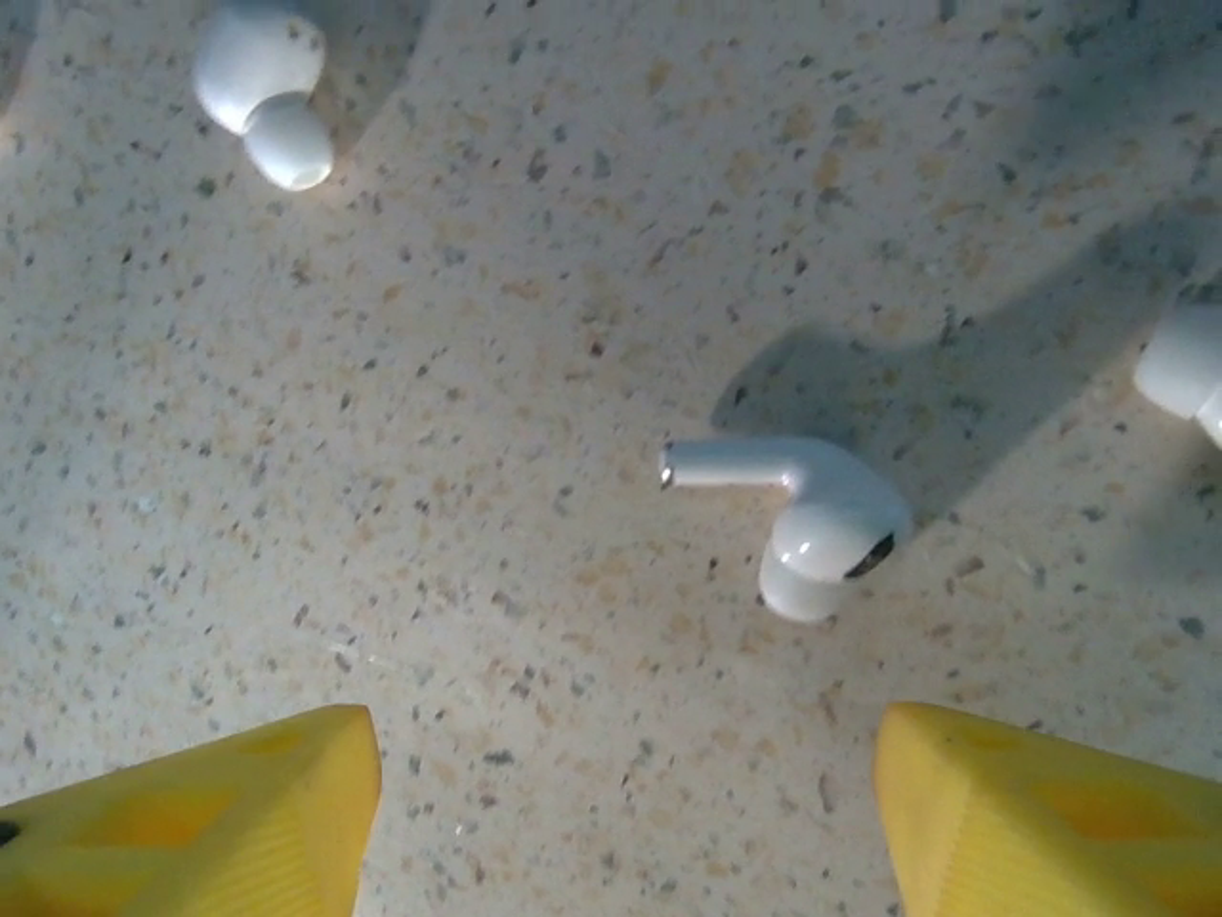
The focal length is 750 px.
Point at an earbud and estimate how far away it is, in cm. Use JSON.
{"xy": [260, 52], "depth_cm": 10.5}
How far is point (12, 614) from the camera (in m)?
0.166
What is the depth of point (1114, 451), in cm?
9.0
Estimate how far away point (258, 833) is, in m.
0.065
